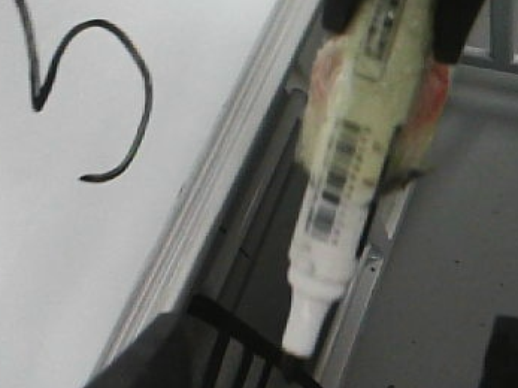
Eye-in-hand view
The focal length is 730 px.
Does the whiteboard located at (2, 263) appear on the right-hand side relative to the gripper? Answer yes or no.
no

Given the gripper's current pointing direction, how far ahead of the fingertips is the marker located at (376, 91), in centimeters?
around 3.6 cm

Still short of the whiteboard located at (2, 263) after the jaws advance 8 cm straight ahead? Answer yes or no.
yes

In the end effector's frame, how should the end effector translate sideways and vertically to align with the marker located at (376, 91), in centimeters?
right by 0.8 cm / up by 3.5 cm

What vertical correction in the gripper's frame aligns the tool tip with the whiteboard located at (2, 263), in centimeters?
down by 5.1 cm

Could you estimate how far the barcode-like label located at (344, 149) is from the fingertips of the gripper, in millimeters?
around 42 mm

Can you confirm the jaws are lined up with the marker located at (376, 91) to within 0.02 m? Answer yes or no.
no

